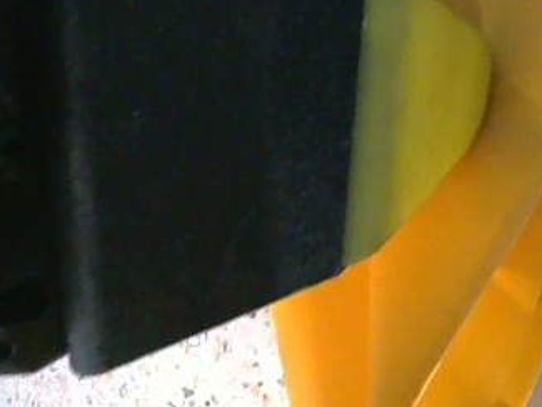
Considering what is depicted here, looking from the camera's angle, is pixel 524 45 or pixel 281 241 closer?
pixel 281 241

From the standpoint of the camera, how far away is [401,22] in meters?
0.07

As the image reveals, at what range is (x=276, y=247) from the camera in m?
0.08

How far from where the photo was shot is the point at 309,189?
0.246 feet

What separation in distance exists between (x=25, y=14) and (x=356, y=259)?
0.151ft

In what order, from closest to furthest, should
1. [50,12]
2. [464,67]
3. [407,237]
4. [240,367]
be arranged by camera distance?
[50,12], [464,67], [407,237], [240,367]

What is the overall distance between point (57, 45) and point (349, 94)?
0.101 feet

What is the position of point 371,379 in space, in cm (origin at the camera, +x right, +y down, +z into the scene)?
(1.8, 3.2, 11.9)

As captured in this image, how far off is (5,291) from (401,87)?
5.1 centimetres

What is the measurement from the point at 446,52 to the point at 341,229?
26 mm

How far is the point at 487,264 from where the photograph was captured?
10.3 centimetres

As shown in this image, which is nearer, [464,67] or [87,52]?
[87,52]

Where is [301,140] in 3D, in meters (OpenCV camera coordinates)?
(0.003, -0.007, 0.072)

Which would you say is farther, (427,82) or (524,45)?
(524,45)

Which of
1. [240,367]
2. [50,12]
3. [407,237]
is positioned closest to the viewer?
[50,12]

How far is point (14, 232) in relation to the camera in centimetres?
7.3

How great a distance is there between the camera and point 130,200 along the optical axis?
2.72 inches

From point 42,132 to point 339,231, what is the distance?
3.5cm

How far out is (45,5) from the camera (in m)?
0.06

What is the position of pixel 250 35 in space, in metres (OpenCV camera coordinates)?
(-0.002, -0.017, 0.067)

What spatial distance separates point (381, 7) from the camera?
0.230 feet

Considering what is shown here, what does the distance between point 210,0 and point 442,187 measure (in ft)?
0.19

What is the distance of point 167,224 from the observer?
71 millimetres
